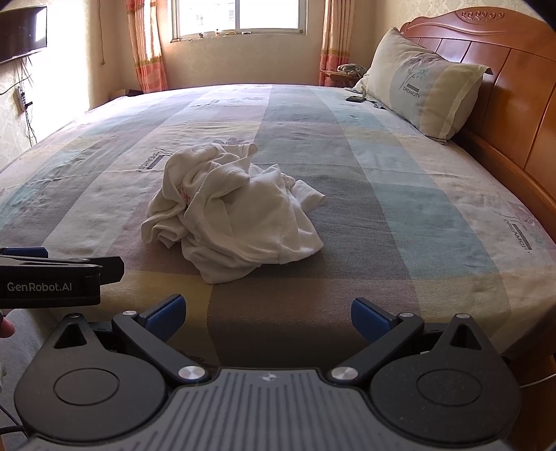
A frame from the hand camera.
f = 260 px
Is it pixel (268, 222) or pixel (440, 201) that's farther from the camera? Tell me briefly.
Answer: Looks like pixel (440, 201).
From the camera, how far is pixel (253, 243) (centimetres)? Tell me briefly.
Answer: Estimated at 27.8cm.
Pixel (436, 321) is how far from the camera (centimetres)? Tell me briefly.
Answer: Approximately 24.0cm.
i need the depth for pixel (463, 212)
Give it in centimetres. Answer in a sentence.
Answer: I'd estimate 38.8cm.
